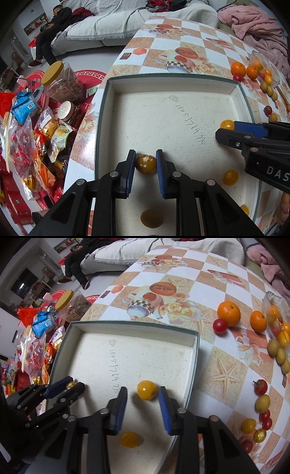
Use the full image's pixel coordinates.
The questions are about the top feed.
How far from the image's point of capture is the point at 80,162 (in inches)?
5.31

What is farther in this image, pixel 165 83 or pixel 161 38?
pixel 161 38

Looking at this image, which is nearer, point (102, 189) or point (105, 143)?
point (102, 189)

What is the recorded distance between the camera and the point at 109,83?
14.1cm

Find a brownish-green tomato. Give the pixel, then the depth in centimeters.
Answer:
(146, 164), 10.7 centimeters

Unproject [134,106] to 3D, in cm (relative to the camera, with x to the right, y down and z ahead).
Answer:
(-1.5, -2.5, 15.5)

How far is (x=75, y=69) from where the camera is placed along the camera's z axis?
102.5 cm

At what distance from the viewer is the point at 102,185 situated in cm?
6.4

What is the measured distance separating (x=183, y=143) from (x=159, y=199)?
0.07 metres

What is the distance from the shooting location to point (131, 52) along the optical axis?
20.7cm

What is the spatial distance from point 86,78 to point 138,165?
521 millimetres

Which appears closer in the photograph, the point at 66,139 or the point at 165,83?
the point at 165,83

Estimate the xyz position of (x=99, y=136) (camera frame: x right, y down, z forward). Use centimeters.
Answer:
(-5.0, 1.4, 11.1)

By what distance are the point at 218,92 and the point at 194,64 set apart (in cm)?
7.7

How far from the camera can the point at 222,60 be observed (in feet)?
0.63

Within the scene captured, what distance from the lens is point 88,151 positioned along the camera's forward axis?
0.14 meters

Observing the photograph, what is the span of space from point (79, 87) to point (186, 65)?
0.40 m

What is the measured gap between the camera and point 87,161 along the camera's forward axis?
0.443 ft
